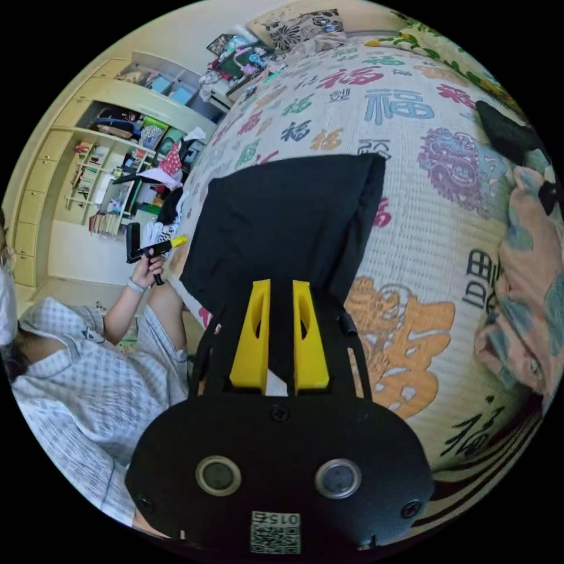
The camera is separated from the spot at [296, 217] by 260 millimetres.
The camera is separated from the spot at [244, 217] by 339 millimetres.
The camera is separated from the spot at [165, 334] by 498 millimetres.
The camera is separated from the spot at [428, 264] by 148 millimetres.
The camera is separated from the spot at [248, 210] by 333 millimetres.
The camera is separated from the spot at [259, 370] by 63 millimetres.
